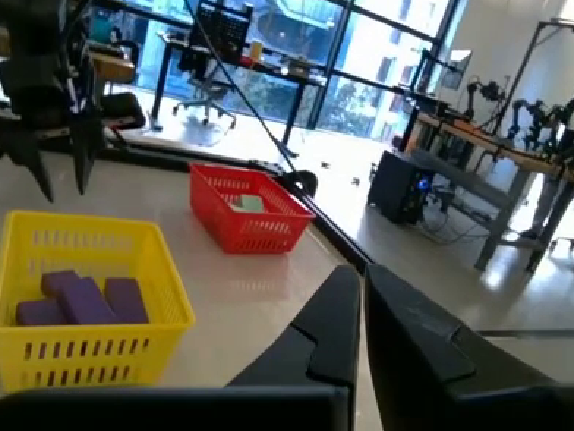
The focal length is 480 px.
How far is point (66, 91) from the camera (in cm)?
47.5
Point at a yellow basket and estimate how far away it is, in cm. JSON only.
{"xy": [104, 354], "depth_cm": 28.9}
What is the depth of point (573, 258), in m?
4.262
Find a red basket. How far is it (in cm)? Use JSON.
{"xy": [245, 232], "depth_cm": 52.3}
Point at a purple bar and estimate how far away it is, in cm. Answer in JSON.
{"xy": [37, 312], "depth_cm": 31.6}
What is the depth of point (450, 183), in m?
4.153
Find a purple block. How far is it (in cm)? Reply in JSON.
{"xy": [82, 302], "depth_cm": 32.7}
